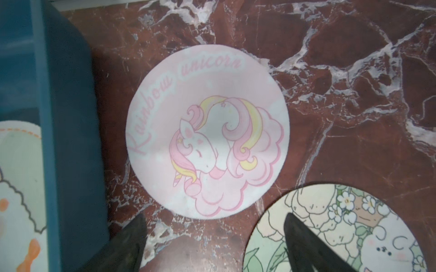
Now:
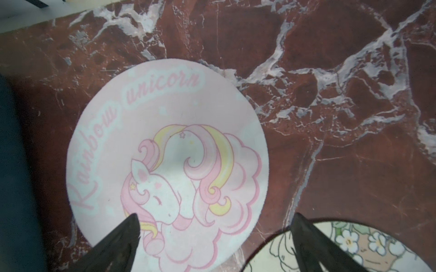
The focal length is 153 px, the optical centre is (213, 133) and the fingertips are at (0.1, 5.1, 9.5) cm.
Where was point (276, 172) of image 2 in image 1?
[294, 142]
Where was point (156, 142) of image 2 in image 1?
[202, 107]
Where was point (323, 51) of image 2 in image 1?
[338, 53]
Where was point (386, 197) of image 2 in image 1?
[378, 170]
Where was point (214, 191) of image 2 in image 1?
[245, 151]
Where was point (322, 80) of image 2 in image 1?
[336, 76]
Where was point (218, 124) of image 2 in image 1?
[252, 99]
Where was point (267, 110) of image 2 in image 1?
[291, 93]
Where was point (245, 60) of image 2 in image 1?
[277, 53]
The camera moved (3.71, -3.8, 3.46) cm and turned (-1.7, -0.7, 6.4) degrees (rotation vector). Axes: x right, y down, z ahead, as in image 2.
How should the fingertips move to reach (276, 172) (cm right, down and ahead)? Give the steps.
Same point in image 1: (294, 142)
Lens distortion: small
Without the rotation = (294, 142) rotated by (1.7, 0.7, -6.4) degrees = (297, 128)
Disparity in y = 128 - 172 = -44 px
Pixels from centre = 128 - 133 = -5 px
Depth = (focal length · move down - pixels from centre · move ahead) / disparity = (153 · (-3.8) - (-5) · 3.46) / (-44) = (-581.4 - (-17.3)) / (-44) = -564.1 / (-44) = 12.8 cm
Right of the camera ≈ 5.2 cm
Down from the camera ≈ 3.0 cm
From the fingertips = (right, down, depth) - fingertips = (5.2, 3.0, 12.8) - (0.1, 5.1, 9.5) = (5.1, -2.1, 3.3) cm
Between the fingers? no
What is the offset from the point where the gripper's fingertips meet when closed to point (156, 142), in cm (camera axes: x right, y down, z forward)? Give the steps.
Same point in image 1: (202, 107)
Lens distortion: small
Without the rotation = (202, 107) rotated by (1.7, 0.7, -6.4) degrees = (201, 104)
Disparity in x = 201 - 156 = 45 px
Pixels from centre = 201 - 213 = -12 px
Depth = (focal length · move right - pixels from centre · move ahead) / disparity = (153 · 3.71 - (-12) · 3.46) / 45 = (567.63 - (-41.52)) / 45 = 609.15 / 45 = 13.5 cm
Right of the camera = (x - centre x) · depth / focal length = (156 - 213) · 13.5 / 153 = -5.0 cm
Down from the camera = (y - centre y) · depth / focal length = (142 - 133) · 13.5 / 153 = 0.8 cm
From the fingertips = (right, down, depth) - fingertips = (-5.0, 0.8, 13.5) - (0.1, 5.1, 9.5) = (-5.1, -4.3, 4.0) cm
Between the fingers? no
